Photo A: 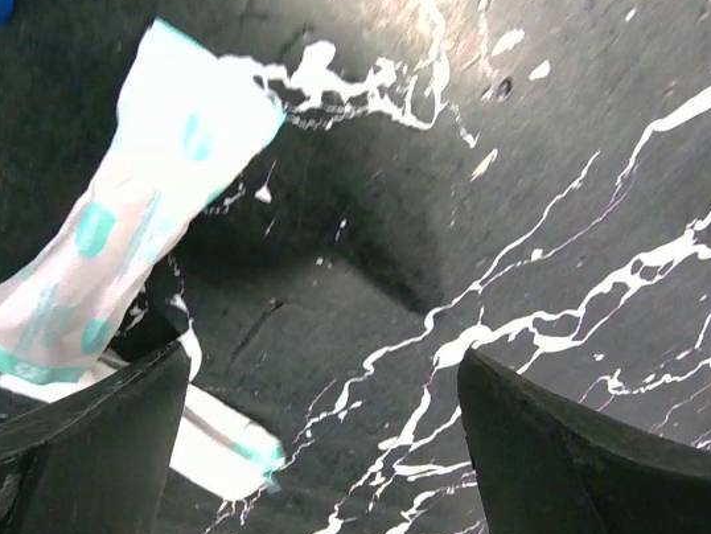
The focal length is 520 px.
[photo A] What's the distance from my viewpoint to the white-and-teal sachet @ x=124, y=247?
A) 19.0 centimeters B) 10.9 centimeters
B

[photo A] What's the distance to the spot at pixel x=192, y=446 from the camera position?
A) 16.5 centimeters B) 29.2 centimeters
A

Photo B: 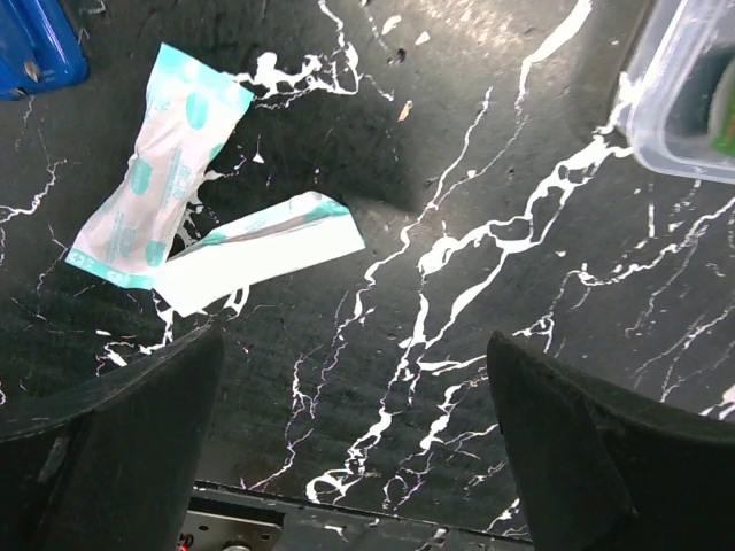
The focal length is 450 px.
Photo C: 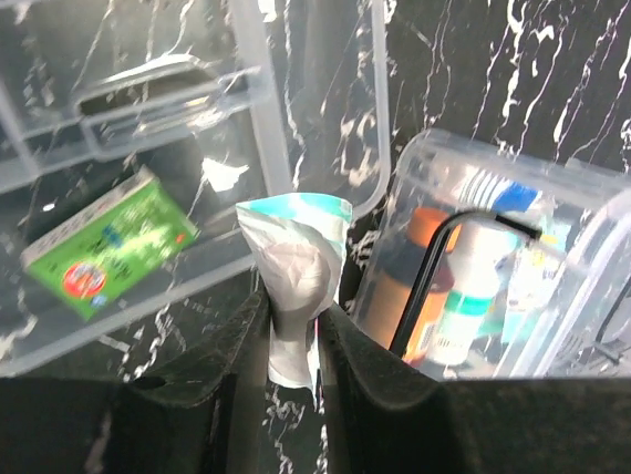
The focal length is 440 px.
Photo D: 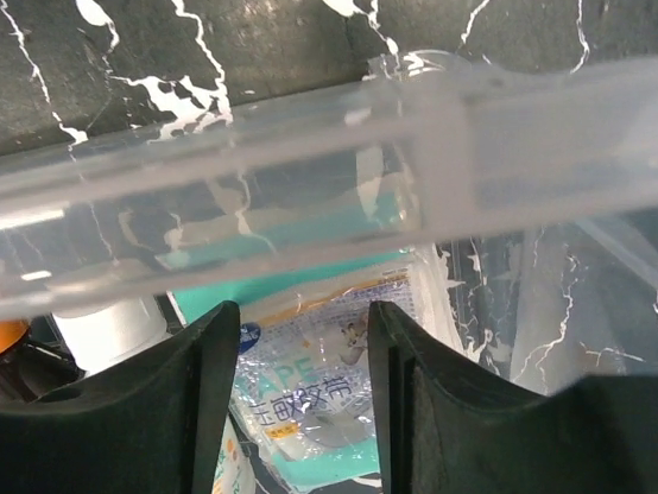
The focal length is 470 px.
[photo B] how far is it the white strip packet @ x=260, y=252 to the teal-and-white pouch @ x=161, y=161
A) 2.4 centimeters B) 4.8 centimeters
B

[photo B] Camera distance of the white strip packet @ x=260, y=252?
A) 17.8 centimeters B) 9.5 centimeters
A

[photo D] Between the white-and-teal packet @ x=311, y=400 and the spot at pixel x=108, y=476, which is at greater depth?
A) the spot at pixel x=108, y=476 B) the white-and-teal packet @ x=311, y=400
B

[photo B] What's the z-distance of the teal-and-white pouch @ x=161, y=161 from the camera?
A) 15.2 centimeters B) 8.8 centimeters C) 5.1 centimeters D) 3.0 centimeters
A

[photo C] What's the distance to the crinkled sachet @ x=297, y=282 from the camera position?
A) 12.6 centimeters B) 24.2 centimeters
A

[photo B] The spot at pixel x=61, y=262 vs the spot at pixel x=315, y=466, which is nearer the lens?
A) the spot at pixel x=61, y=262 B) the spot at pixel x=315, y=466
A

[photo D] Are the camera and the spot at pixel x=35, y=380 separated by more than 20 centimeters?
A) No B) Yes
A

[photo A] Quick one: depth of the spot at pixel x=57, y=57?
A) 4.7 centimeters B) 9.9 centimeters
B

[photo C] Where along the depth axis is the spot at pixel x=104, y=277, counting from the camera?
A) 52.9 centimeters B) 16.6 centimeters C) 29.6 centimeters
B

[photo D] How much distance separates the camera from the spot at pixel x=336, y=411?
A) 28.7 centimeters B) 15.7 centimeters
B

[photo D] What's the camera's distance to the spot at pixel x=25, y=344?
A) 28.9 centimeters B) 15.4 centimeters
B

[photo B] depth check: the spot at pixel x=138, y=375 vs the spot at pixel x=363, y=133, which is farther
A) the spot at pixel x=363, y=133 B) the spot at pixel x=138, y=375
A

